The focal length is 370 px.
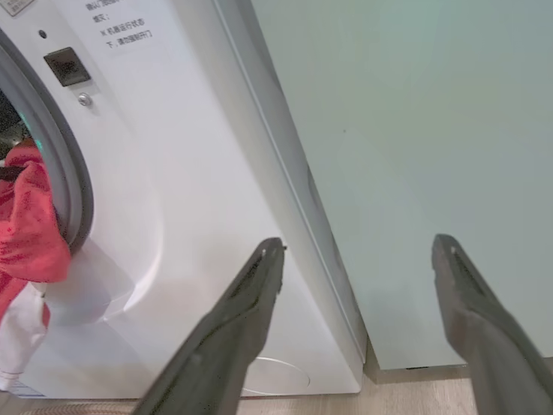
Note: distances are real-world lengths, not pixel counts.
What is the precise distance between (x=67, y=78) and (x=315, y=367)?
14.86 inches

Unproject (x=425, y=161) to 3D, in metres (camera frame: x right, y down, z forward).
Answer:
(0.100, -0.030, 0.234)

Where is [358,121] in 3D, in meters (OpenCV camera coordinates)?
(0.051, -0.053, 0.225)

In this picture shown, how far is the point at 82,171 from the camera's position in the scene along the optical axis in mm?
329

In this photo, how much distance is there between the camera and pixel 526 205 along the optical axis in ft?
0.789

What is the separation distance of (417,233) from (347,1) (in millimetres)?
178

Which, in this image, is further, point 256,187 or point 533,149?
point 256,187

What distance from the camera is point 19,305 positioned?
38.8cm

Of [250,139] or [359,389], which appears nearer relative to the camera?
[250,139]

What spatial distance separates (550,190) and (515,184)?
0.026 metres

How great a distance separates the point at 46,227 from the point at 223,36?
24.3 centimetres

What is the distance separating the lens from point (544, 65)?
0.580 ft

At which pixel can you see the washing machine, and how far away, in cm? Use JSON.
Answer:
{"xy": [175, 179], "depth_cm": 28.2}

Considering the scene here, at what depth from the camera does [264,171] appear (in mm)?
271

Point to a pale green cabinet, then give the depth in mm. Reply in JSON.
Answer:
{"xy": [550, 105], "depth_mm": 190}

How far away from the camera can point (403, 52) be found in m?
0.191

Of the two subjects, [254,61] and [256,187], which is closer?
[254,61]

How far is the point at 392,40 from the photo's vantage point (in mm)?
189

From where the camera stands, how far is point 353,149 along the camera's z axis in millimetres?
240
